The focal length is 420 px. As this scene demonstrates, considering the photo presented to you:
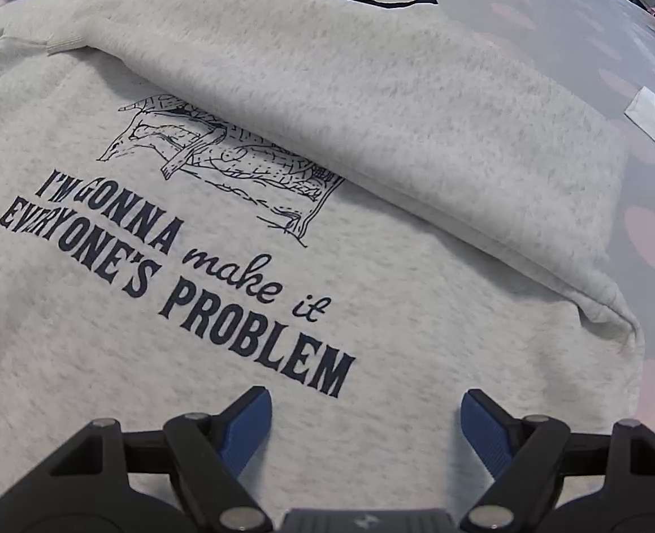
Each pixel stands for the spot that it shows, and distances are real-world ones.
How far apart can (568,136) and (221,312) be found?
245mm

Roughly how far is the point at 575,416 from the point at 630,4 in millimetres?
1425

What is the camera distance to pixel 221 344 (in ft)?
0.562

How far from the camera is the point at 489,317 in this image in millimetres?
195

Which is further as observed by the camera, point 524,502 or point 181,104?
point 181,104

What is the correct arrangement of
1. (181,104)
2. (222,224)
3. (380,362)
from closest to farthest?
(380,362) → (222,224) → (181,104)

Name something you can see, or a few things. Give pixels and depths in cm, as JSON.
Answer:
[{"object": "light grey sweatshirt", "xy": [318, 152], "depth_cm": 21.2}]

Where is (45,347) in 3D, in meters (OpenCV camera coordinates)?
(-0.127, 0.033, 0.156)

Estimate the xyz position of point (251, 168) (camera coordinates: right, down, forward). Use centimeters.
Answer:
(-4.1, -5.2, 21.9)

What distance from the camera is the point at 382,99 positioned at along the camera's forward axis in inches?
9.61

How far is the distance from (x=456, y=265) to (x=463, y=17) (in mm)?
370

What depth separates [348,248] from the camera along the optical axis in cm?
20.3

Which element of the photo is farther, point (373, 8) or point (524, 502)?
point (373, 8)

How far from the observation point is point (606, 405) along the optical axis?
0.158 meters

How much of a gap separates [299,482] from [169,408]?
5.9 cm

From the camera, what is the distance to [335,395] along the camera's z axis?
166 millimetres

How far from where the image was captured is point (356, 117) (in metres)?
0.209

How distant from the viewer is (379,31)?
0.256 m
